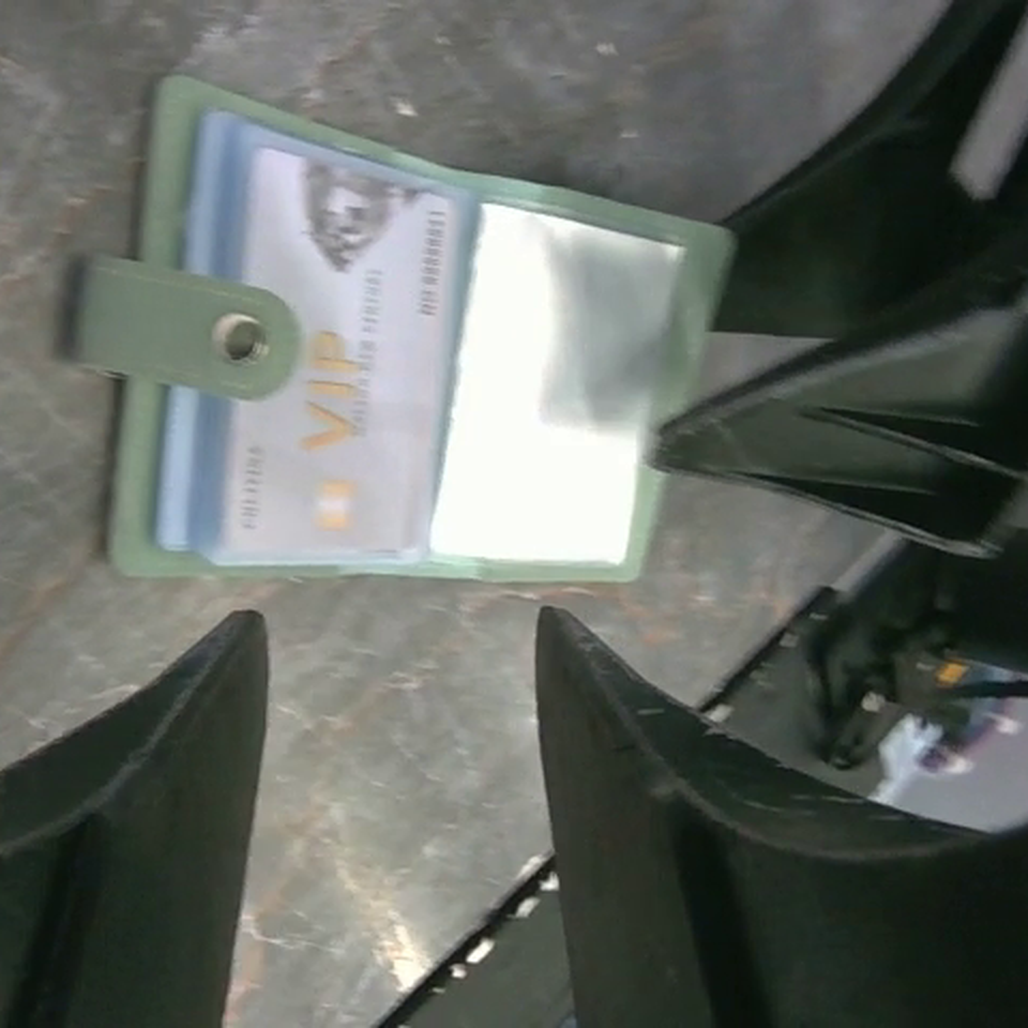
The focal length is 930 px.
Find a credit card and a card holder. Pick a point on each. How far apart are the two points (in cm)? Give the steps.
Credit card: pixel (354, 236), depth ≈ 20.9 cm
Card holder: pixel (594, 283), depth ≈ 25.0 cm
Gap across the image ≈ 6.2 cm
Depth gap = 25.0 - 20.9 = 4.1 cm
Straight-line distance = √(gap across the image² + depth gap²) = √(6.2² + 4.1²) = 7.4 cm
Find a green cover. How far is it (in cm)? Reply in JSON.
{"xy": [191, 97], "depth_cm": 19.3}
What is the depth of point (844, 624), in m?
0.373
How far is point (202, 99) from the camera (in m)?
0.195
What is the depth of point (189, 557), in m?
0.207
